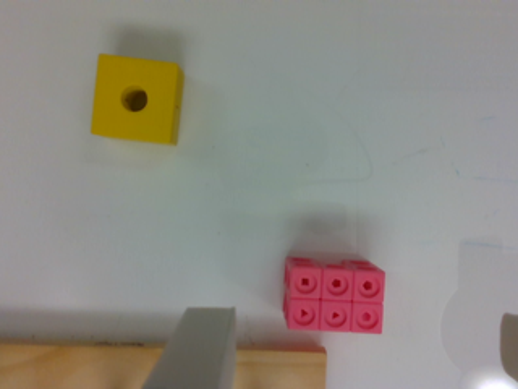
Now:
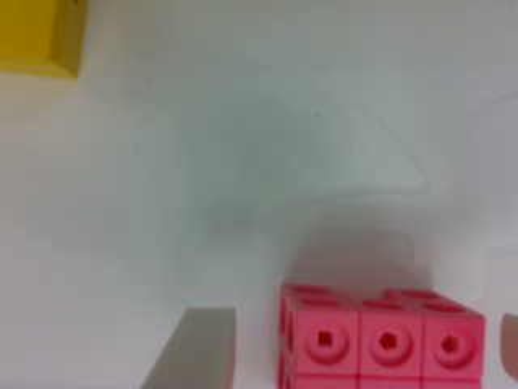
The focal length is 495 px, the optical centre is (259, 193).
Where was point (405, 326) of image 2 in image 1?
[344, 276]
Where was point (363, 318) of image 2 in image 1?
[324, 272]
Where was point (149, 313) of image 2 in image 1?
[214, 271]
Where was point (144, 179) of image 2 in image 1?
[211, 199]
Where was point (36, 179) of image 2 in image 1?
[154, 198]
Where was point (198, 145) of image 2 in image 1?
[240, 180]
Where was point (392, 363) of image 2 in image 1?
[338, 294]
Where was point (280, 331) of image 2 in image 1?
[284, 281]
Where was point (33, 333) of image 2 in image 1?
[153, 280]
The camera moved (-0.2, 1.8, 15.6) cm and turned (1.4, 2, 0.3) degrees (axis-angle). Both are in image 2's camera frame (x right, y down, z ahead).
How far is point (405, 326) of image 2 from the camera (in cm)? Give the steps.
In image 1: (344, 276)
Lens distortion: small
With the camera's turn undone = (344, 276) rotated by (-1.4, -2, -0.3) degrees = (327, 288)
Parallax in x = 327 - 405 = -78 px
Pixels from centre = 327 - 259 = 68 px
Depth = (focal length * move right - pixels from centre * move ahead) / parallax = (495 * (-0.2) - 68 * 15.6) / (-78) = (-99 - 1060.8) / (-78) = -1159.8 / (-78) = 14.9 cm
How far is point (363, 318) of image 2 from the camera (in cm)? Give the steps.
In image 1: (324, 272)
Lens distortion: small
With the camera's turn undone = (324, 272) rotated by (-1.4, -2, -0.3) degrees = (307, 284)
Parallax in x = 307 - 363 = -56 px
Pixels from centre = 307 - 259 = 48 px
Depth = (focal length * move right - pixels from centre * move ahead) / parallax = (495 * (-0.2) - 48 * 15.6) / (-56) = (-99 - 748.8) / (-56) = -847.8 / (-56) = 15.1 cm
